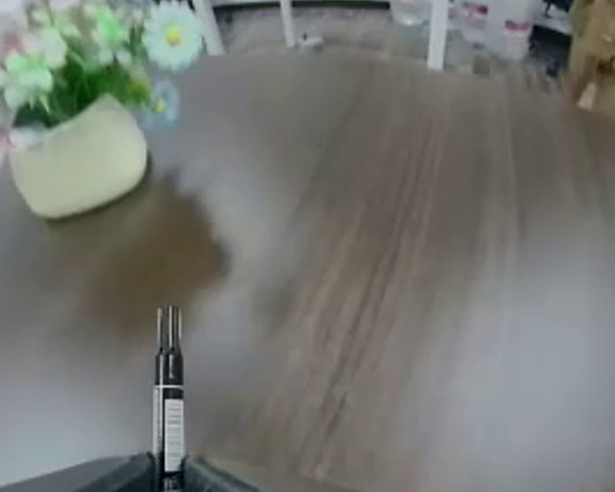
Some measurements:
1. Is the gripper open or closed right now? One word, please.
Closed
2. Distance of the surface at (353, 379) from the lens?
18.2 cm
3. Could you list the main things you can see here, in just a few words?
Potted flowers, wooden table, black pen-like object, gripper
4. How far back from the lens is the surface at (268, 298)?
21.2 cm
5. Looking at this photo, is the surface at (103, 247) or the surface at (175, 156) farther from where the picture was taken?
the surface at (175, 156)
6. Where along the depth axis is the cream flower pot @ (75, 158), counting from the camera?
23.4 cm
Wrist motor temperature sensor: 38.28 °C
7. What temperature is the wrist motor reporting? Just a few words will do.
38.28 °C
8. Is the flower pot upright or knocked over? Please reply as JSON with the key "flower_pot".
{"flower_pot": "upright"}
